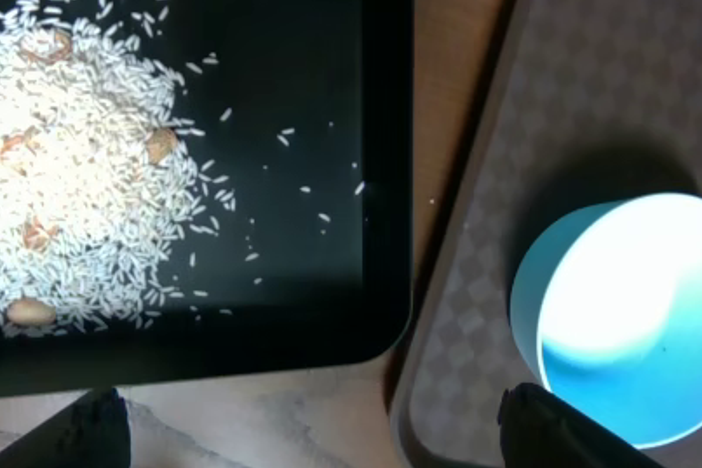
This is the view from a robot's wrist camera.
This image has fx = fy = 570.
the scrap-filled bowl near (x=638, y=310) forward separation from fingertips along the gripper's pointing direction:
0.177 m
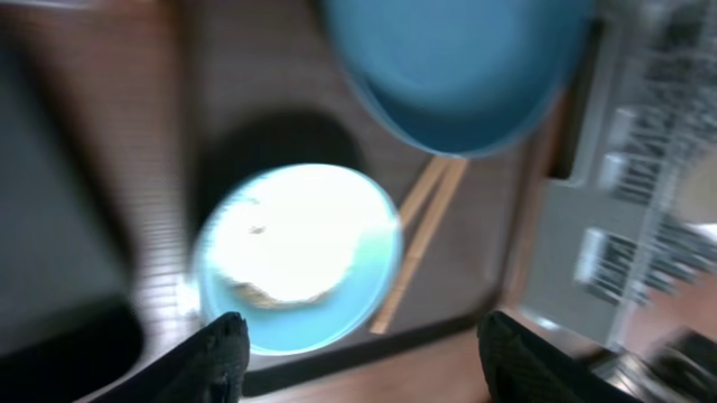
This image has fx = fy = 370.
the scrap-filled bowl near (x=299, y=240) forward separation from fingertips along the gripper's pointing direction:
0.135 m
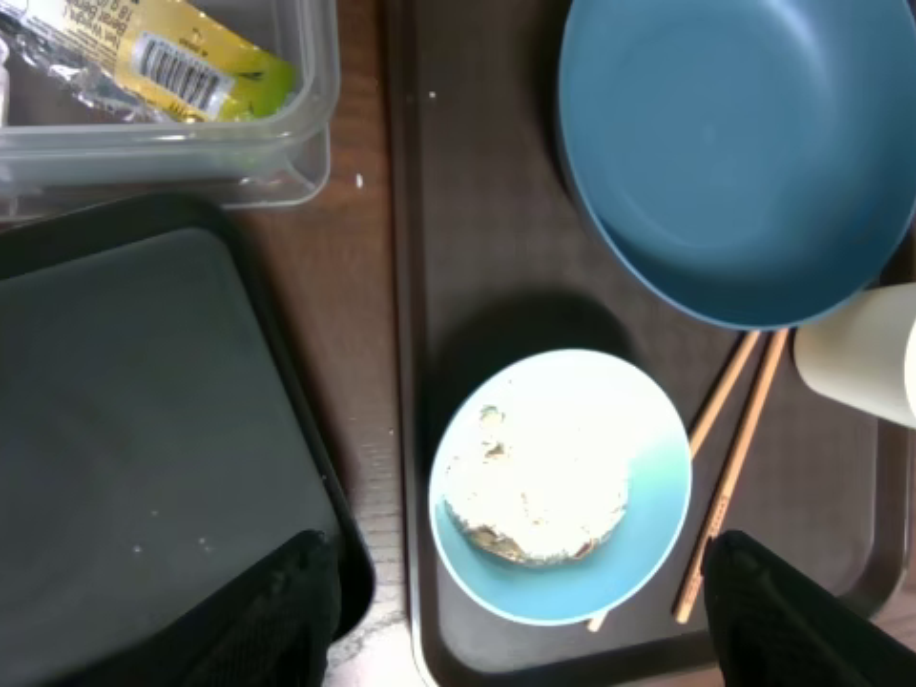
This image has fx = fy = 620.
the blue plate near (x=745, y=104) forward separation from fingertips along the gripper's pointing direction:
0.283 m
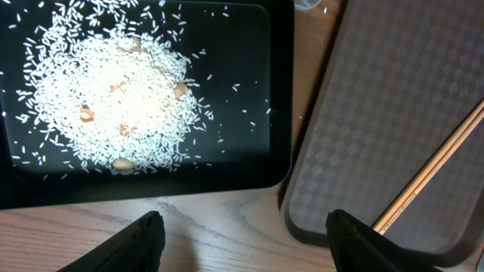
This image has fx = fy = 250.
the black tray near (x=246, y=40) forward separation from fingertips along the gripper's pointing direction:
0.191 m
